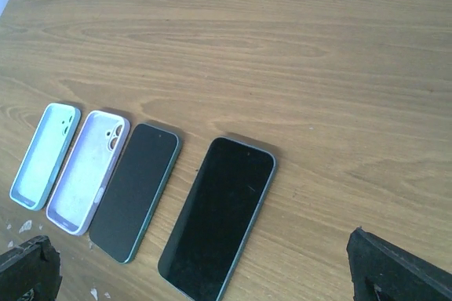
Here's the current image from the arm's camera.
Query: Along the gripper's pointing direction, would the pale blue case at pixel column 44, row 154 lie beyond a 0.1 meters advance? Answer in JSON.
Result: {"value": true}
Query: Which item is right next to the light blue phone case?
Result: The lilac phone case
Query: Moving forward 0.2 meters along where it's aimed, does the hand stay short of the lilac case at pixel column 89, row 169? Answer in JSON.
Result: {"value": true}
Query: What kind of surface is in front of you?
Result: It's a brown surface with a wood grain.
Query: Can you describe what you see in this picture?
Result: Two dark-screened phones and two empty phone cases, one light blue and one lilac, lie in a slanted row on a wooden surface, with parts of a black gripper at the lower edges.
